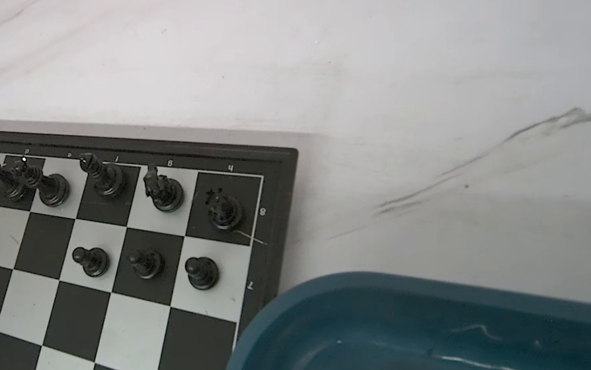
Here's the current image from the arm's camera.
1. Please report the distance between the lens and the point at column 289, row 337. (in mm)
Estimated at 198 mm.
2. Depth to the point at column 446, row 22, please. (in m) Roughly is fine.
Estimated at 0.28 m.
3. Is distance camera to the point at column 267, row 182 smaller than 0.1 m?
no
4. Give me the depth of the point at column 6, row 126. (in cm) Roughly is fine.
Somewhere near 30 cm.
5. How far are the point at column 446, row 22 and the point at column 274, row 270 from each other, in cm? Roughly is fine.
The distance is about 16 cm.
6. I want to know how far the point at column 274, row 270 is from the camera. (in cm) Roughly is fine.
22 cm or so.
